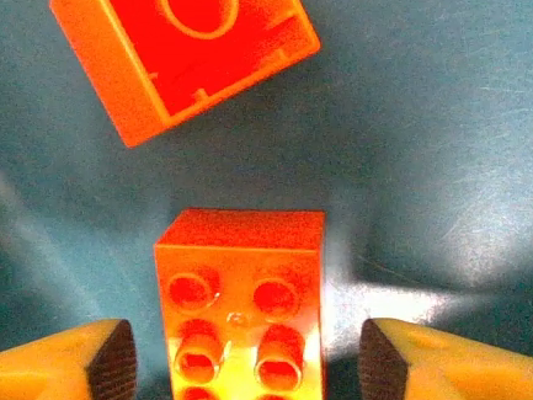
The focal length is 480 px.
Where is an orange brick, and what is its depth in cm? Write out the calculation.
Pixel: (238, 270)
Opposite edges: (165, 334), (319, 334)
Size in the image = 319 - 165 = 154 px
Physical size ≈ 3.1 cm
Distance = focal length × physical size / size in the image = 480 × 3.1 / 154 = 9.7 cm
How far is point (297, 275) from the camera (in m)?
0.087
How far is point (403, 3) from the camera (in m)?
0.087
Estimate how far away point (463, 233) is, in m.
0.097
